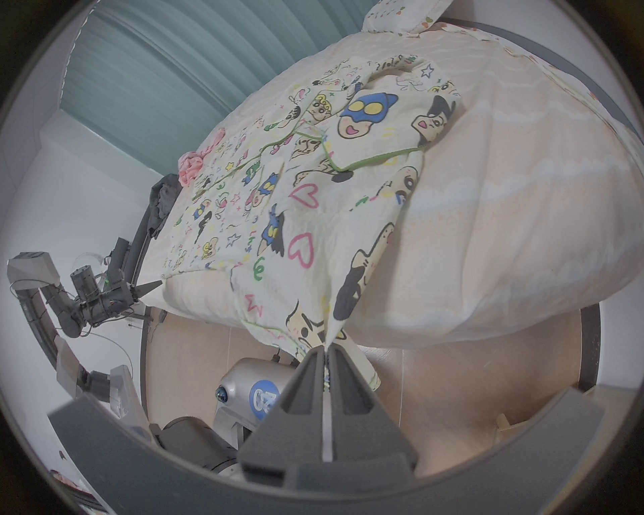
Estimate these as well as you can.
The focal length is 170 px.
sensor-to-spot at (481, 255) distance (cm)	7.8
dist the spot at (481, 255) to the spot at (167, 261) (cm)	59.3
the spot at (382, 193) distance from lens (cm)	10.1
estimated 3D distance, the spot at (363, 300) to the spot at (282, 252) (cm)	6.4
